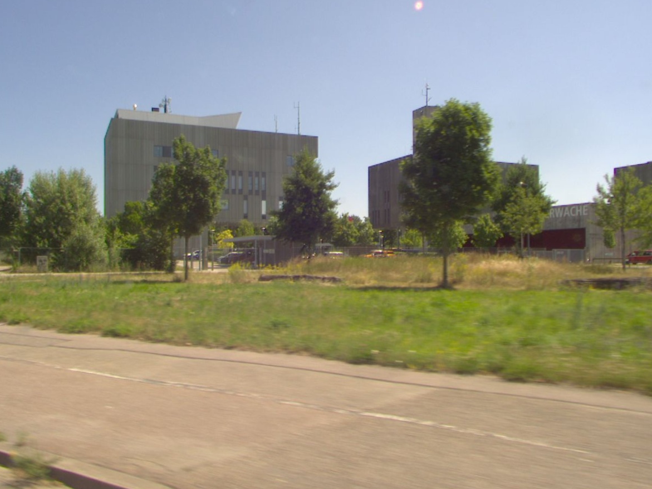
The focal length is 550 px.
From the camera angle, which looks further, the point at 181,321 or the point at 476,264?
the point at 476,264

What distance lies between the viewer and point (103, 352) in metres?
7.43

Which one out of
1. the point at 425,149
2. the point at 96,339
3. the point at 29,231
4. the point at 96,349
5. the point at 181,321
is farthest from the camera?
the point at 29,231

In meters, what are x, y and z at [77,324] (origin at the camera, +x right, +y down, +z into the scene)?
(-4.32, 1.35, 9.28)

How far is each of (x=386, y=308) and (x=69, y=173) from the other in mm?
45925

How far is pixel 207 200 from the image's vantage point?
26829mm

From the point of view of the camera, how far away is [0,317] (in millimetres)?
10455

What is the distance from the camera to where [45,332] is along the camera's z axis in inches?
355

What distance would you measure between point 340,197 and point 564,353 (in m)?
35.4

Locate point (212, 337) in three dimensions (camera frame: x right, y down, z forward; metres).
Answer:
(-1.72, 1.34, 8.12)

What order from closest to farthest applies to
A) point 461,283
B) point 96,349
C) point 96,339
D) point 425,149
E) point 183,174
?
1. point 96,349
2. point 96,339
3. point 425,149
4. point 461,283
5. point 183,174

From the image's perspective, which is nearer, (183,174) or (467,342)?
(467,342)

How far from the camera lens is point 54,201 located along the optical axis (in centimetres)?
4551

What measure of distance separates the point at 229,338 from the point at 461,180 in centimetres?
1428

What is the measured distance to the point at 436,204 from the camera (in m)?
20.9

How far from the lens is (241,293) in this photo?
57.4 ft

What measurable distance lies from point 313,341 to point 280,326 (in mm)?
1882

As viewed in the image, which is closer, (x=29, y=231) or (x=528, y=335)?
(x=528, y=335)

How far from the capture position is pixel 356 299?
1402 cm

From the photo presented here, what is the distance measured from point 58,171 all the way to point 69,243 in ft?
26.9

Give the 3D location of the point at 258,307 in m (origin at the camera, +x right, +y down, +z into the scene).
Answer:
(-1.56, 1.38, 12.38)

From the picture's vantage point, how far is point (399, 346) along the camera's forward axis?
723 centimetres

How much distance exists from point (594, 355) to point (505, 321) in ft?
14.9
